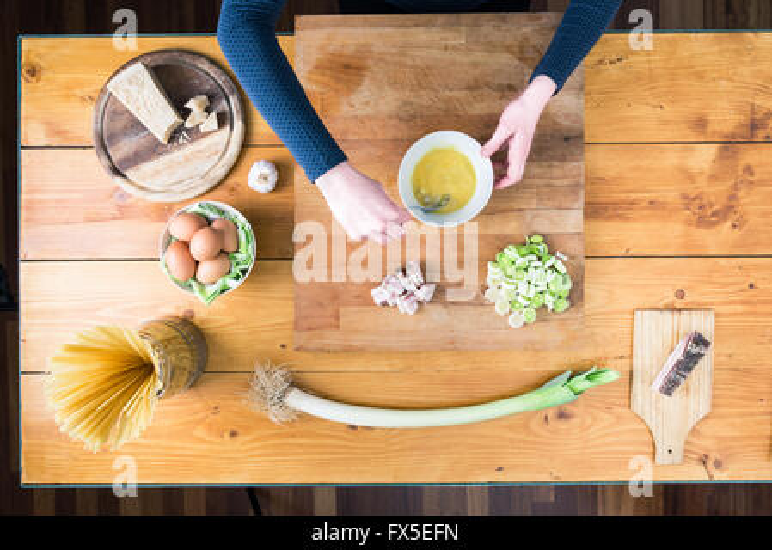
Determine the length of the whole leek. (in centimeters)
61.9 cm
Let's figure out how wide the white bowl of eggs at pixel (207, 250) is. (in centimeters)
15.0 cm
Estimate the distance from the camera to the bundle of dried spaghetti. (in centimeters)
94.5 cm
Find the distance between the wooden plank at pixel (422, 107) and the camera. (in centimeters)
109.4 cm
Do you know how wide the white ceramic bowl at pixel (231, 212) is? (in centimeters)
15.0 cm
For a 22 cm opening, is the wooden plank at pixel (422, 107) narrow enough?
no
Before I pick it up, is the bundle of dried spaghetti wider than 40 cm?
no
